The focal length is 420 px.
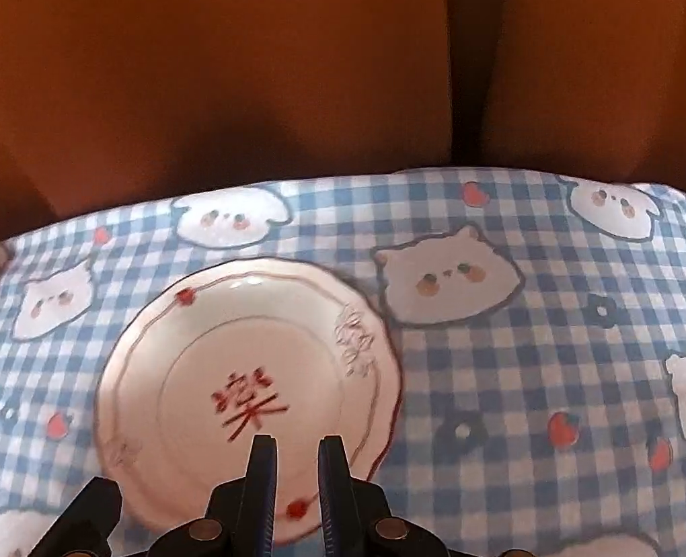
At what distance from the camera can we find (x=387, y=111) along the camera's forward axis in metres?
0.298

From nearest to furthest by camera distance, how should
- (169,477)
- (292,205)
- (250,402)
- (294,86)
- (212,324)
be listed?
(169,477) < (250,402) < (212,324) < (294,86) < (292,205)

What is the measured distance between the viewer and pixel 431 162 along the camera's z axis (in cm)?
33.9

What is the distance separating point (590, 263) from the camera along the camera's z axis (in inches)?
11.15

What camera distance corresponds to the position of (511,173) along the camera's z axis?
0.322 metres

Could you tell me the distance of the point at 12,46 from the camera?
0.681ft

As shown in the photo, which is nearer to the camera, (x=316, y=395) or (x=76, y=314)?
(x=316, y=395)

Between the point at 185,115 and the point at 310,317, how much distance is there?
19.5 cm

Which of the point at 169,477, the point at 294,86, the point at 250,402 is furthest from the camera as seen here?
the point at 294,86

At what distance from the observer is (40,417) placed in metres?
0.236

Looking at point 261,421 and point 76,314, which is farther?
point 76,314

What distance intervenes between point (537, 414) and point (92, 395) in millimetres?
295

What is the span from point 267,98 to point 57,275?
0.834 feet

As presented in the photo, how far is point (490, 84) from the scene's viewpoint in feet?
0.965

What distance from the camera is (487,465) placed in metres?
0.201

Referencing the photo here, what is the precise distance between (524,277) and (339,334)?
145mm

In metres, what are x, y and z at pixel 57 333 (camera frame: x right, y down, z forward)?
(-0.236, 0.038, 0.283)

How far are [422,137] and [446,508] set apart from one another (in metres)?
0.266

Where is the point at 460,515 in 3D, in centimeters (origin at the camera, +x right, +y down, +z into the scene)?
(6.5, 12.0, 18.6)

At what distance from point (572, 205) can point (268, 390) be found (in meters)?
0.281

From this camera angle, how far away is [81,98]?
267 mm

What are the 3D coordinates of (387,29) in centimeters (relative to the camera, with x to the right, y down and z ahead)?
(3.4, -16.7, 24.0)

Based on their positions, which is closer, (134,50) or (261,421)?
(261,421)
